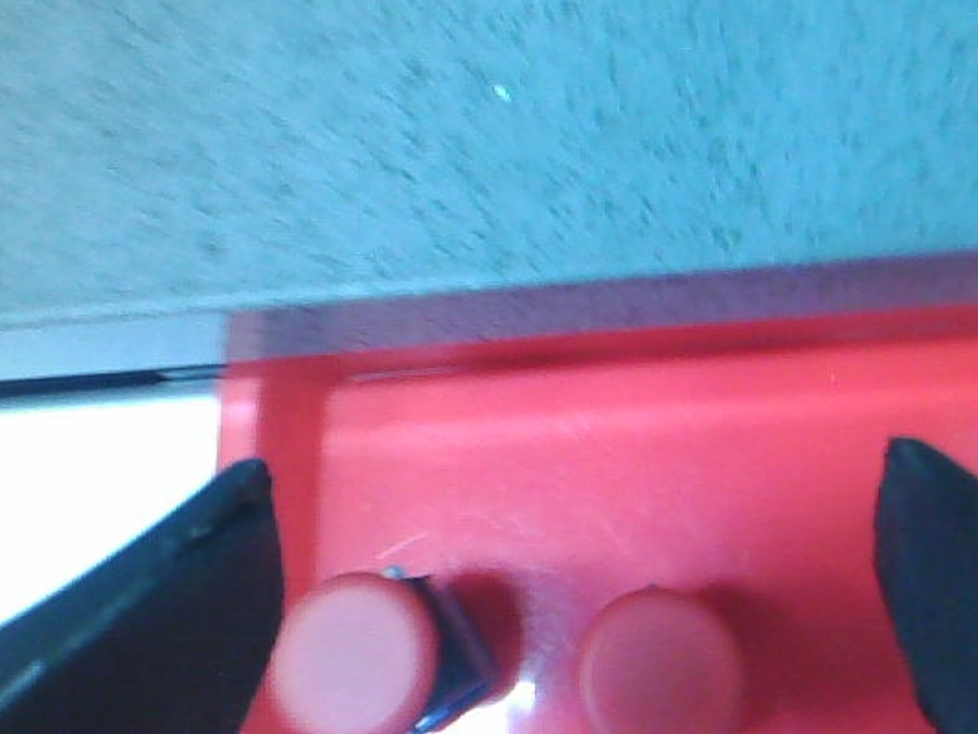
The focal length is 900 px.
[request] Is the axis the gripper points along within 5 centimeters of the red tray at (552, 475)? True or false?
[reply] False.
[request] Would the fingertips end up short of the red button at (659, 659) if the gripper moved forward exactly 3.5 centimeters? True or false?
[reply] True.
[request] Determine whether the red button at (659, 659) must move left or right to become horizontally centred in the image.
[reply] Left.
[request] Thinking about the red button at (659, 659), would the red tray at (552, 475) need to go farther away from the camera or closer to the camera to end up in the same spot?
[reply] Closer.
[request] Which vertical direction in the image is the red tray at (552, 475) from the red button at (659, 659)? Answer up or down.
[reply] Up.
